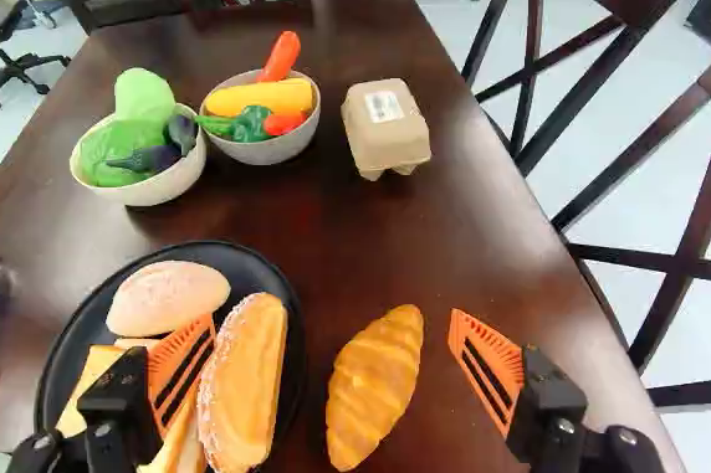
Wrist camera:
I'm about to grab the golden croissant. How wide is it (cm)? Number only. 6.5
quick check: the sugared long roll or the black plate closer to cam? sugared long roll
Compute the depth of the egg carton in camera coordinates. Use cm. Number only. 35.6
